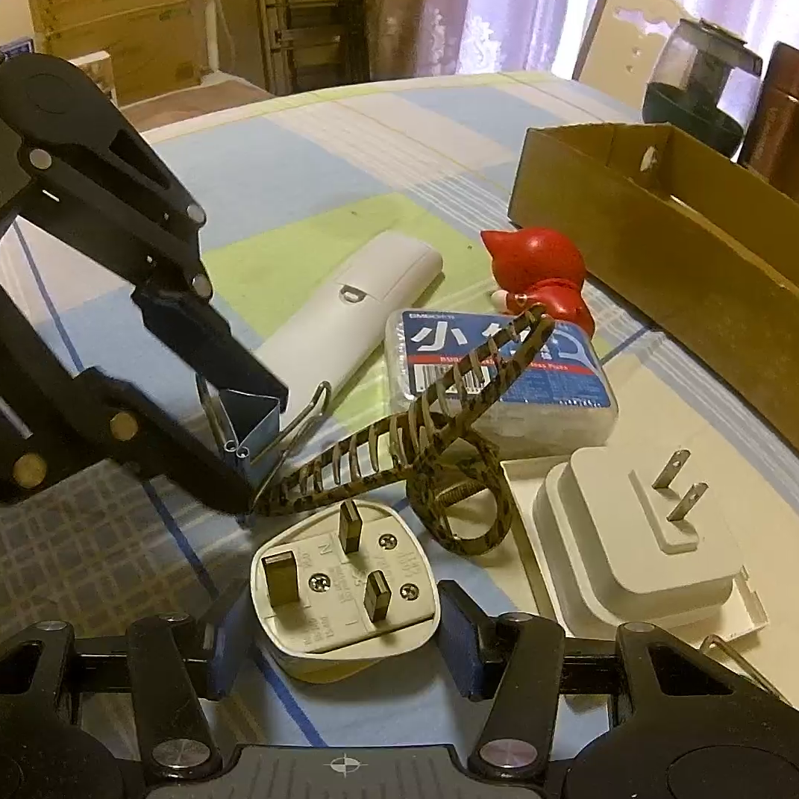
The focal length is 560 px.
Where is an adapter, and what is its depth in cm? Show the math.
Position in the image: (343, 590)
Edges: (260, 622), (426, 556)
Size in the image = sqrt((426 - 260)**2 + (622 - 556)**2) = 179 px
True size ~ 4.2 cm
Distance from the camera = focal length * true size / size in the image = 560 * 4.2 / 179 = 13.1 cm
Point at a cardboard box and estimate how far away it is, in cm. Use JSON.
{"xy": [691, 236], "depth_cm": 21.4}
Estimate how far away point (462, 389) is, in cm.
14.3
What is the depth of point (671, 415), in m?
0.215
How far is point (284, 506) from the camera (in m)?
0.167
